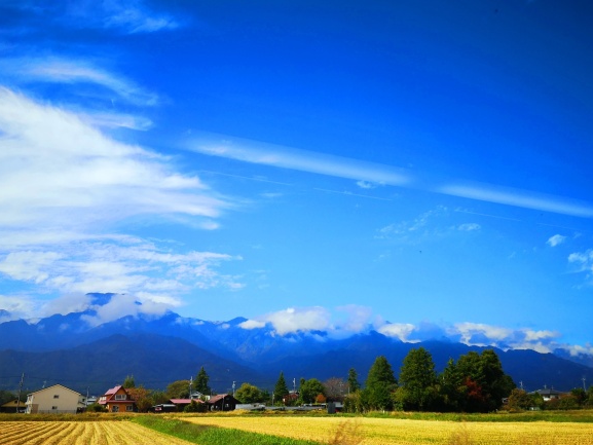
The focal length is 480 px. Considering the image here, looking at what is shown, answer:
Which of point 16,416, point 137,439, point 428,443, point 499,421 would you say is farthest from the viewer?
point 16,416

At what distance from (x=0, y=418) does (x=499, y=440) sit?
64.7 metres

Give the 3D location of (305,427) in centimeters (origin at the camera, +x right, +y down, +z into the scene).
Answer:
(86, 1885, 4334)

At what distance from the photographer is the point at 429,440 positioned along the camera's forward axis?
1157 inches

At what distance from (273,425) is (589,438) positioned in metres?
27.1

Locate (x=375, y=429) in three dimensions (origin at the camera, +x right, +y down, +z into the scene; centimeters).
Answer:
(660, 1729, 3925)

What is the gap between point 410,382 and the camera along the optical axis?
78393mm

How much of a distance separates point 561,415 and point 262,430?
145 ft

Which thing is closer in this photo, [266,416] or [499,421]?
[499,421]

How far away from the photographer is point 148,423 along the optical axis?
56199 mm

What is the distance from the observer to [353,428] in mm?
5395

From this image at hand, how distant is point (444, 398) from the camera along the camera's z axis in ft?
254

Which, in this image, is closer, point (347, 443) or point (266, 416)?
point (347, 443)

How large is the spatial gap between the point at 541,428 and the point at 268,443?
2731 cm

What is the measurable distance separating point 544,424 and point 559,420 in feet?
39.6

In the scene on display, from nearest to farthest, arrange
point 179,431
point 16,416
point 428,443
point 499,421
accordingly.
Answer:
point 428,443 < point 179,431 < point 499,421 < point 16,416

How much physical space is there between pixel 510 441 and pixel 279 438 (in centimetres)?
1378

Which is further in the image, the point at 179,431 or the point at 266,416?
the point at 266,416

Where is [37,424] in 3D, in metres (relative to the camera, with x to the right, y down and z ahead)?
(-30.30, 23.83, 56.00)

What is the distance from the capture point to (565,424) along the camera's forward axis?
46.9m

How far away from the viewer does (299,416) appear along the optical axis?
73774 mm

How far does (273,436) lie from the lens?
3190cm

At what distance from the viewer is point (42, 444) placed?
3070 cm
